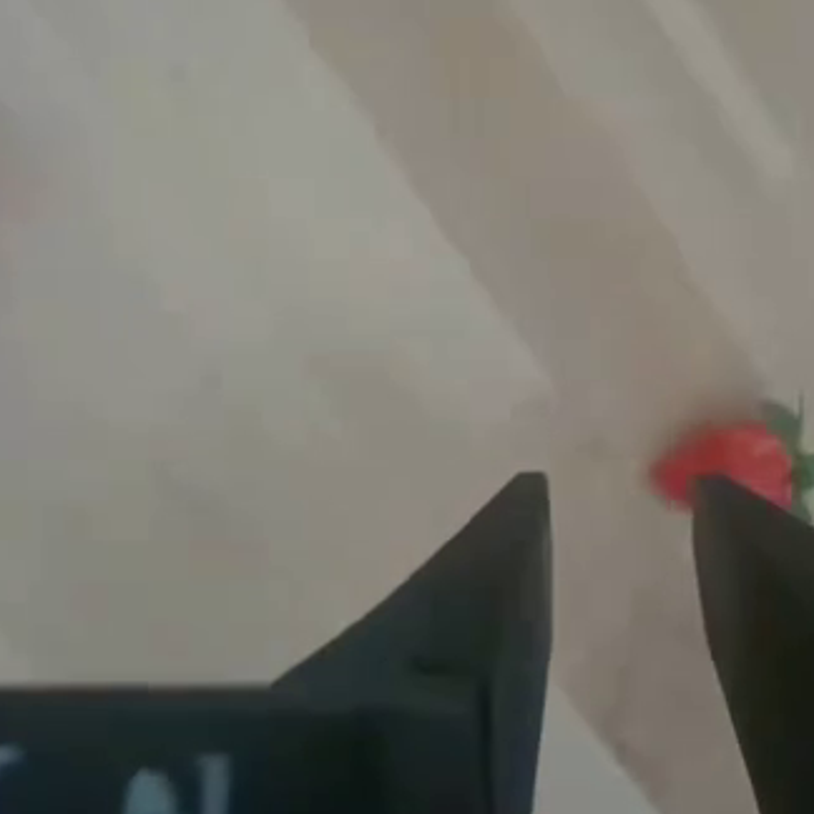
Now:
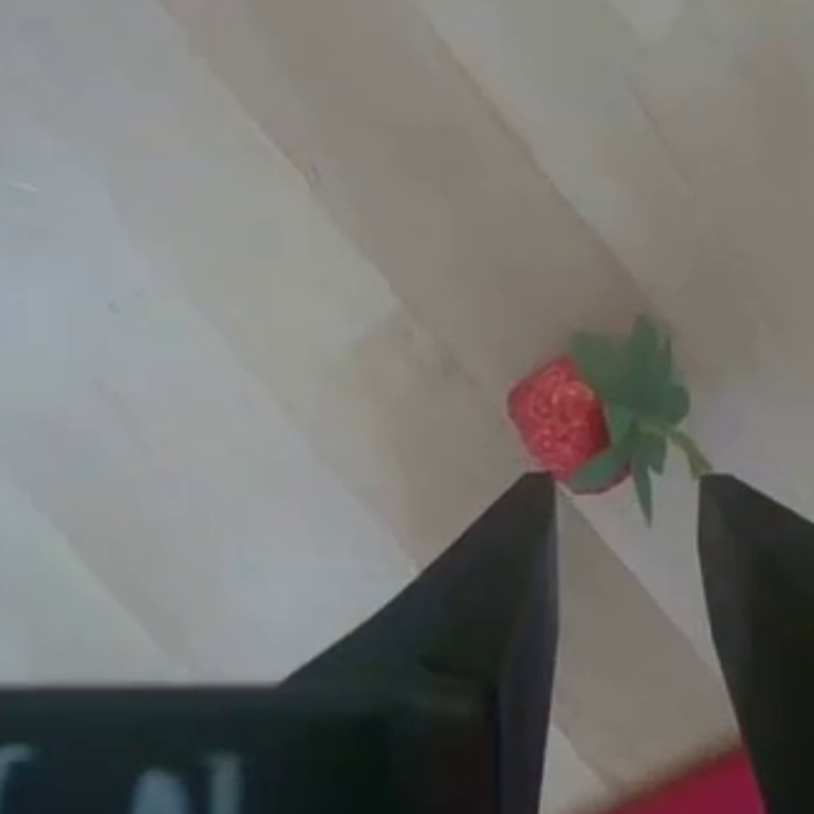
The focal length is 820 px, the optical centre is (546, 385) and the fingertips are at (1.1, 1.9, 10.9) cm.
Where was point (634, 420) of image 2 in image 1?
[802, 478]
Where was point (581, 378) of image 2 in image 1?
[771, 437]
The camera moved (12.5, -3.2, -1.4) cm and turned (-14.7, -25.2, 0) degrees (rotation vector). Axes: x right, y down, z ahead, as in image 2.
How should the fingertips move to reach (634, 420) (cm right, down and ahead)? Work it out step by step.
In image 1: (802, 478)
Lens distortion: small
Without the rotation = (802, 478) rotated by (14.7, 25.2, 0) degrees = (1303, 259)
Shift in x = 1303 - 634 = 669 px
Pixels from centre = 1303 - 546 = 757 px
Depth = (focal length * move right - pixels from centre * move ahead) / shift = (820 * 12.5 - 757 * (-1.4)) / 669 = (10250 - (-1059.8)) / 669 = 11309.8 / 669 = 16.9 cm
Right of the camera = (x - centre x) * depth / focal length = (634 - 546) * 16.9 / 820 = 1.8 cm
Down from the camera = (y - centre y) * depth / focal length = (420 - 385) * 16.9 / 820 = 0.7 cm
From the fingertips = (right, down, depth) - fingertips = (1.8, 0.7, 16.9) - (1.1, 1.9, 10.9) = (0.7, -1.2, 6.0) cm
Between the fingers? no
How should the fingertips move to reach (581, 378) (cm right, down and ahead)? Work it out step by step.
In image 1: (771, 437)
Lens distortion: small
Without the rotation = (771, 437) rotated by (14.7, 25.2, 0) degrees = (1260, 206)
Shift in x = 1260 - 581 = 679 px
Pixels from centre = 1260 - 546 = 714 px
Depth = (focal length * move right - pixels from centre * move ahead) / shift = (820 * 12.5 - 714 * (-1.4)) / 679 = (10250 - (-999.6)) / 679 = 11249.6 / 679 = 16.6 cm
Right of the camera = (x - centre x) * depth / focal length = (581 - 546) * 16.6 / 820 = 0.7 cm
Down from the camera = (y - centre y) * depth / focal length = (378 - 385) * 16.6 / 820 = -0.1 cm
From the fingertips = (right, down, depth) - fingertips = (0.7, -0.1, 16.6) - (1.1, 1.9, 10.9) = (-0.4, -2.0, 5.7) cm
Between the fingers? no
